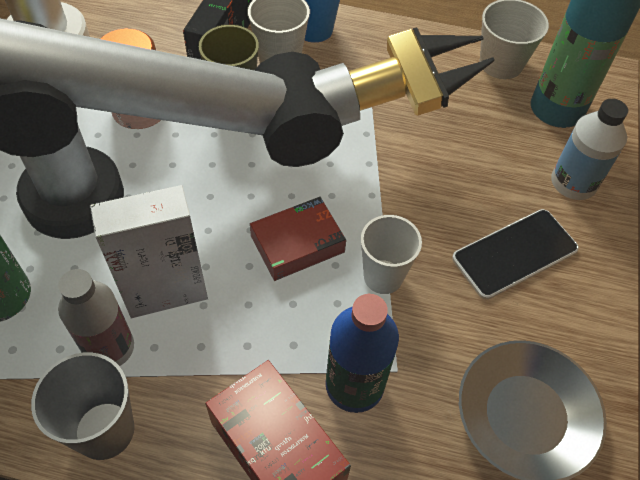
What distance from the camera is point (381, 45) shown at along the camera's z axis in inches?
40.74

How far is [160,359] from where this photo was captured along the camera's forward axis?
2.493 ft

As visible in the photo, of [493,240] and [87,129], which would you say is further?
[87,129]

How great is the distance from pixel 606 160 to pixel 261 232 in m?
0.41

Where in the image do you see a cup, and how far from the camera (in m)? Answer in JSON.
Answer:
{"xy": [85, 405], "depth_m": 0.716}

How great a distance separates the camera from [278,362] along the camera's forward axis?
762 mm

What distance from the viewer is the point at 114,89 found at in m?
0.70

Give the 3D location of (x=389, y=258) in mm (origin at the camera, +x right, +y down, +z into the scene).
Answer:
(81, 22, 826)

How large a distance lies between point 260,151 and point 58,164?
0.26 metres

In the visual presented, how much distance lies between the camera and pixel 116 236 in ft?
2.14

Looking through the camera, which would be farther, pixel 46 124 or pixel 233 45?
pixel 233 45

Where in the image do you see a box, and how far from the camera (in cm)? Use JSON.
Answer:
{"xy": [150, 250], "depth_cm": 68.7}

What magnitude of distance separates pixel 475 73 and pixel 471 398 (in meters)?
0.37

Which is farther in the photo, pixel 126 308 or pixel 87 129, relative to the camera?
pixel 87 129

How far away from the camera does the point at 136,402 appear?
73.6 centimetres

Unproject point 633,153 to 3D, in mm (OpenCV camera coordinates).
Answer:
(415, -115, 939)

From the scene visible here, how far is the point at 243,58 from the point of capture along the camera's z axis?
91.4 cm

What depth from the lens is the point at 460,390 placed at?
2.397 ft

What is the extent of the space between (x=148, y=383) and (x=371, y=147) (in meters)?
0.41
